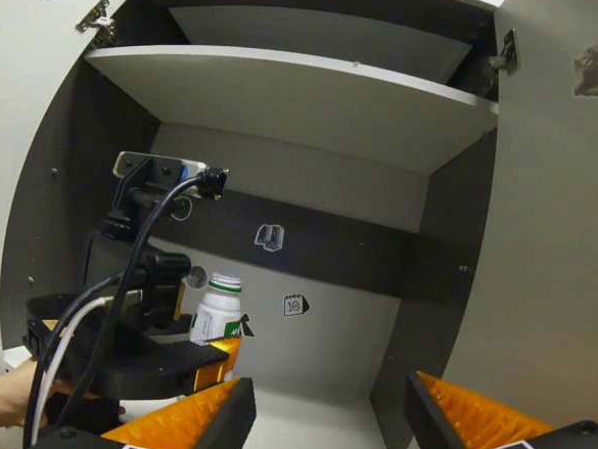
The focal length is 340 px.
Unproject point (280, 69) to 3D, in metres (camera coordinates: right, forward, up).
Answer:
(-0.020, 0.284, 0.171)

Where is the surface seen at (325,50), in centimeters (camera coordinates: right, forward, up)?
(3.7, 46.0, 32.1)

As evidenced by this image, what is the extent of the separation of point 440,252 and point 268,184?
27.4 centimetres

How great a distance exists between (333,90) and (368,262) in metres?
0.279

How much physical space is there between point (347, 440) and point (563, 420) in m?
0.328

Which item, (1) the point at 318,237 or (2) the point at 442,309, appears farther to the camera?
(1) the point at 318,237

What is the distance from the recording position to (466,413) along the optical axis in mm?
89

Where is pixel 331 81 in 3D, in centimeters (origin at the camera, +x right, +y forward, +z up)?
(2.9, 28.4, 15.6)

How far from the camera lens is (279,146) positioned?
49.6 cm

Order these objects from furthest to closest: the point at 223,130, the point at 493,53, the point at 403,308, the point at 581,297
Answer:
the point at 223,130 > the point at 403,308 > the point at 493,53 > the point at 581,297

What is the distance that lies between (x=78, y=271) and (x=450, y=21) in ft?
2.116

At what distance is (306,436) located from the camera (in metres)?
0.326

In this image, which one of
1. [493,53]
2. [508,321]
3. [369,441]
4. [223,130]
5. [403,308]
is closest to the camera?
[508,321]

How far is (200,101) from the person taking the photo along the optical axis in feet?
1.341

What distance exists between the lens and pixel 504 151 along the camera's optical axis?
21.6 cm

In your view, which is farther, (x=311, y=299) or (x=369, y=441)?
(x=311, y=299)

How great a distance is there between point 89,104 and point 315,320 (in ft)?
1.579

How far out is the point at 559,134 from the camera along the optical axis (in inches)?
5.66

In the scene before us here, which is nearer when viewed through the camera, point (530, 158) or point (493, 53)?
point (530, 158)

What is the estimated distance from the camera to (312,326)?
0.470 metres

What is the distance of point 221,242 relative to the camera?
49.3 cm

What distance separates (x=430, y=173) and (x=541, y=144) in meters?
0.295

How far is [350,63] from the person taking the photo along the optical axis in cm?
26.3
